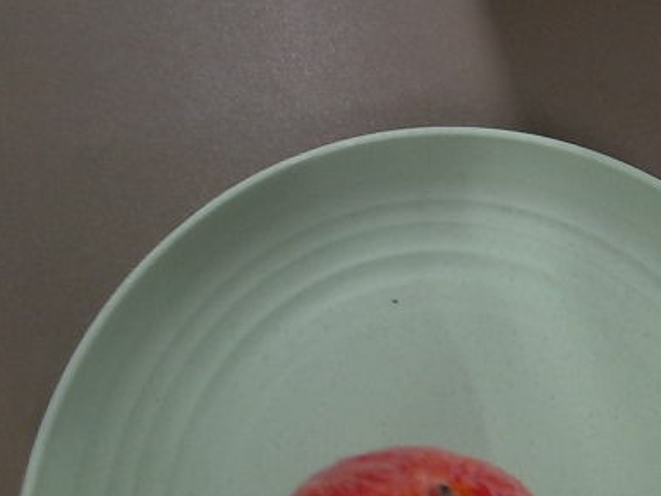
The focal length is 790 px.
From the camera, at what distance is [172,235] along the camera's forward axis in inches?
8.49

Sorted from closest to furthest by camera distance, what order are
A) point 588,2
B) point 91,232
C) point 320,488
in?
point 320,488 → point 91,232 → point 588,2

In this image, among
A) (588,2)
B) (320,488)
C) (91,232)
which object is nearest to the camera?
(320,488)

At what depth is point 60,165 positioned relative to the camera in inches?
9.75

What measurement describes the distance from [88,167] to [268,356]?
0.272 ft

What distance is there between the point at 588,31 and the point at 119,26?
0.16 m

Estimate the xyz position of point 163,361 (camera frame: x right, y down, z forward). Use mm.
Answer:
(-46, 31, 222)

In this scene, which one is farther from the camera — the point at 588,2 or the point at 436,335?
the point at 588,2

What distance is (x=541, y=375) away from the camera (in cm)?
23.6

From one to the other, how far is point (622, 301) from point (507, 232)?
0.04m

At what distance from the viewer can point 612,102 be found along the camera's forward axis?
258 mm

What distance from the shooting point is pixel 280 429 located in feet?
0.76

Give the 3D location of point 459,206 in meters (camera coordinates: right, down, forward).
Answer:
(0.038, -0.012, 0.237)

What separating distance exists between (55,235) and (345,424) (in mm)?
105

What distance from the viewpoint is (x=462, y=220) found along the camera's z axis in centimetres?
23.8

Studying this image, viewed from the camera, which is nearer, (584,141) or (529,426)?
(529,426)

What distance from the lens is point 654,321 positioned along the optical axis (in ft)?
0.77

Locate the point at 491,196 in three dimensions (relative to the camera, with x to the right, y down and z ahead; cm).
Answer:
(4.8, -1.5, 23.6)

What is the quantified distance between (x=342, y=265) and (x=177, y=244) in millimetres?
49

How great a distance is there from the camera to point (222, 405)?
22.8 cm

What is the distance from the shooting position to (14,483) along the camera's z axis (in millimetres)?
229

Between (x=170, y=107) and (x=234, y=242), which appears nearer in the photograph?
(x=234, y=242)

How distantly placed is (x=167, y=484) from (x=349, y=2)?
0.16 meters
